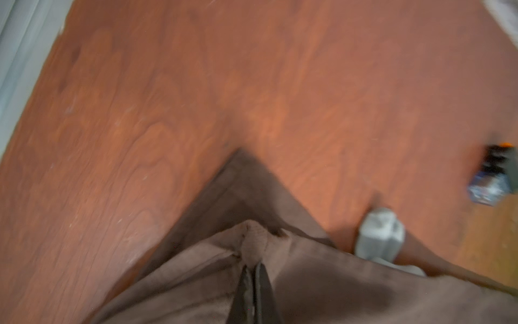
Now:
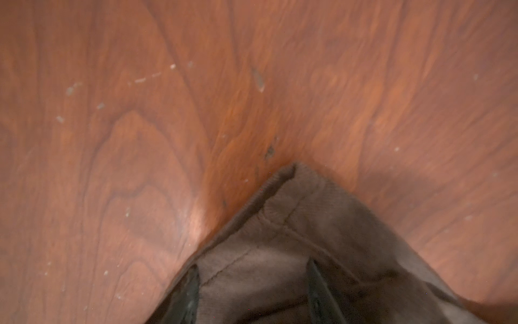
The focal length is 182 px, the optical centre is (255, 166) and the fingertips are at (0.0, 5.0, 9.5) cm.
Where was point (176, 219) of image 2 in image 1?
[174, 181]
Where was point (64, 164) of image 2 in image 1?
[112, 147]
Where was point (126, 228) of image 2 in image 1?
[141, 187]
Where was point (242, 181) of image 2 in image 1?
[212, 159]
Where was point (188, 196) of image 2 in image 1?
[183, 167]
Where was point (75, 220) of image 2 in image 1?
[108, 182]
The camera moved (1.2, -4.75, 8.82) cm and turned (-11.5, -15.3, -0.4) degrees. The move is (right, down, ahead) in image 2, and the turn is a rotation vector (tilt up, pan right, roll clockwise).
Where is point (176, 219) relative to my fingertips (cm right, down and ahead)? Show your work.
Match in image 1: (174, 181)
Lens distortion: small
With the camera's turn undone = (174, 181) rotated by (11.5, 15.3, 0.4) degrees = (227, 144)
Parallax in y = 144 - 219 = -75 px
Pixels from centre = 144 - 166 = -22 px
Depth = (focal length * move down - pixels from centre * move ahead) / parallax = (182 * (-4.75) - (-22) * 8.82) / (-75) = (-864.5 - (-194.04)) / (-75) = -670.46 / (-75) = 8.9 cm
Right of the camera ~ -3.9 cm
Down from the camera ~ 2.4 cm
From the fingertips = (right, down, depth) - fingertips = (-3.9, 2.4, 8.9) - (0.0, 5.0, 9.5) = (-3.9, -2.6, -0.6) cm
Is that point where the fingertips would close? no
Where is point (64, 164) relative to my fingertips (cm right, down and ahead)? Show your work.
Match in image 1: (112, 147)
Lens distortion: small
With the camera's turn undone = (112, 147) rotated by (11.5, 15.3, 0.4) degrees = (175, 114)
Parallax in x = 175 - 64 = 111 px
Pixels from centre = 175 - 255 = -80 px
Depth = (focal length * move right - pixels from centre * move ahead) / parallax = (182 * 1.2 - (-80) * 8.82) / 111 = (218.4 - (-705.6)) / 111 = 924 / 111 = 8.3 cm
Right of the camera = (x - centre x) * depth / focal length = (64 - 255) * 8.3 / 182 = -8.7 cm
Down from the camera = (y - centre y) * depth / focal length = (164 - 166) * 8.3 / 182 = -0.1 cm
From the fingertips = (right, down, depth) - fingertips = (-8.7, -0.1, 8.3) - (0.0, 5.0, 9.5) = (-8.7, -5.1, -1.2) cm
Is that point where the fingertips would close? no
